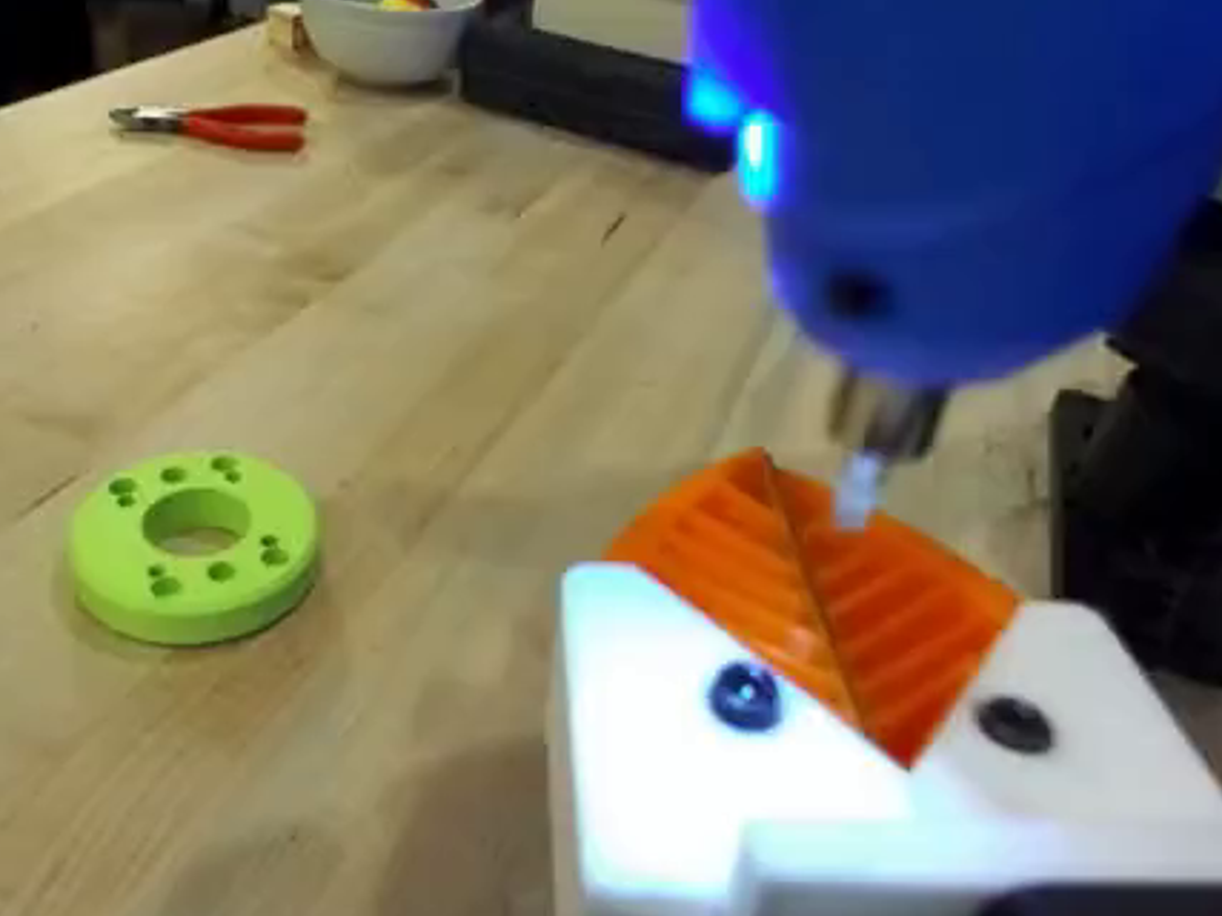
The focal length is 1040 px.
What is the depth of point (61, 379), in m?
0.477
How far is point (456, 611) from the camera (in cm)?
38.9
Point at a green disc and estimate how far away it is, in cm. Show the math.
Location: (173, 591)
Edge pixels: (70, 549), (316, 549)
Apparent size = 316 − 70 = 246 px
Actual size ≈ 8.5 cm
Distance = focal length × actual size / apparent size = 1040 × 8.5 / 246 = 35.9 cm
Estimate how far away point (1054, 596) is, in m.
0.430
